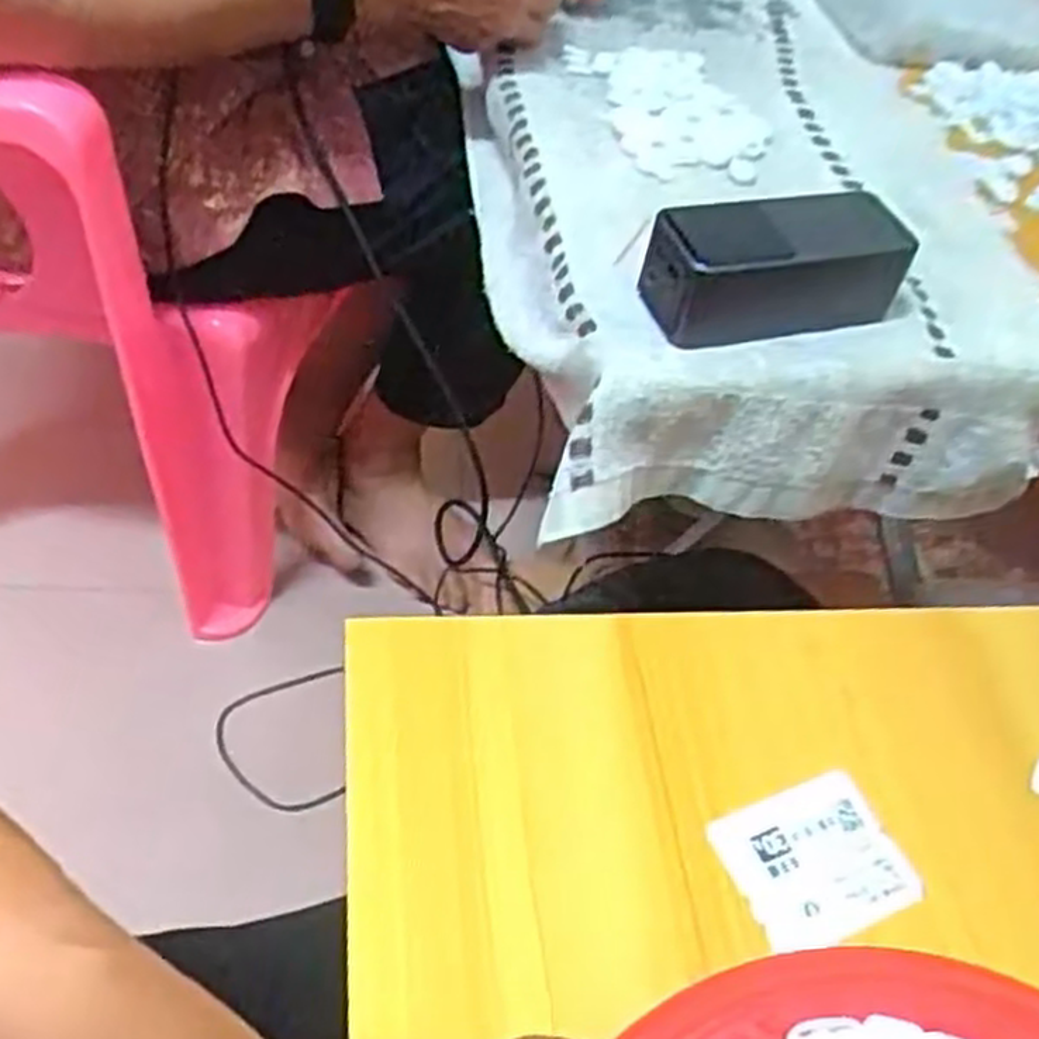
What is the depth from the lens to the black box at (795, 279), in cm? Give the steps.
Opposite edges: (638, 279), (916, 253)
Actual size across the view: about 13.9 cm
Size in pixels = sqrt((916 - 638)^2 + (279 - 253)^2) = 279 px
Focal length: about 1030 px
Depth = focal length * actual size / size in pixels = 1030 * 13.9 / 279 = 51.3 cm
